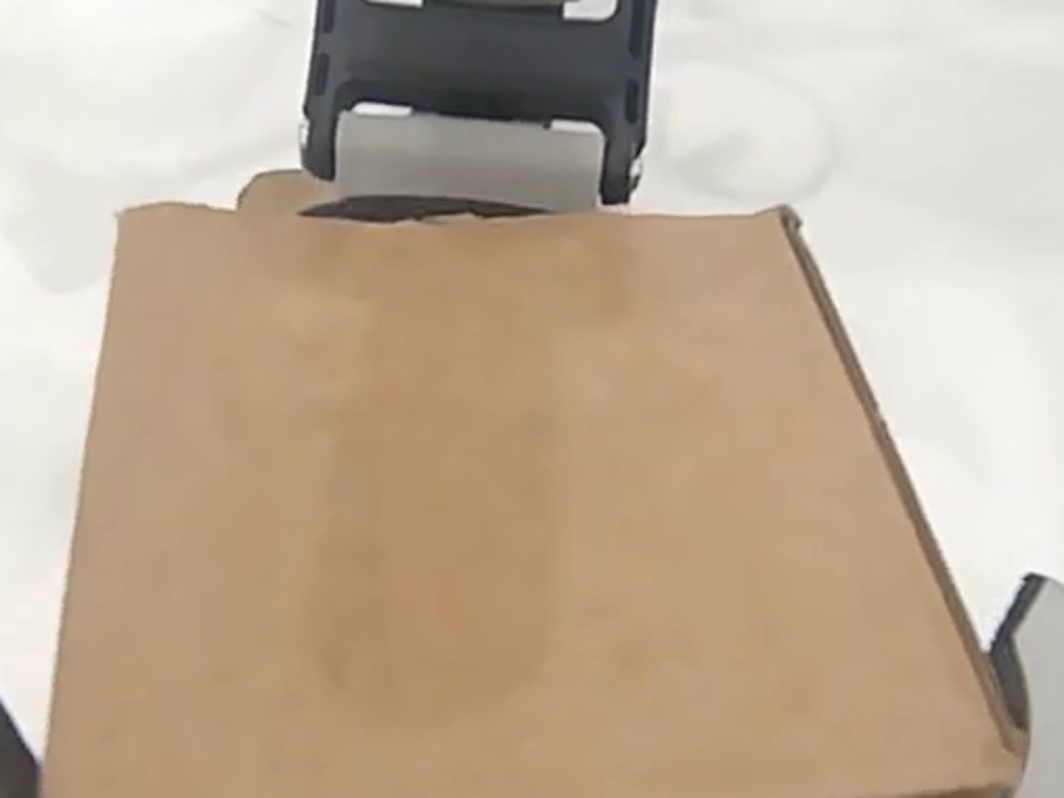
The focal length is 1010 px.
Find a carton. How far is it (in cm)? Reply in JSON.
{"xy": [491, 545], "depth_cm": 9.9}
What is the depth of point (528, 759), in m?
0.09
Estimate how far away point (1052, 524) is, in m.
0.21
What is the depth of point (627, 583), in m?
0.10
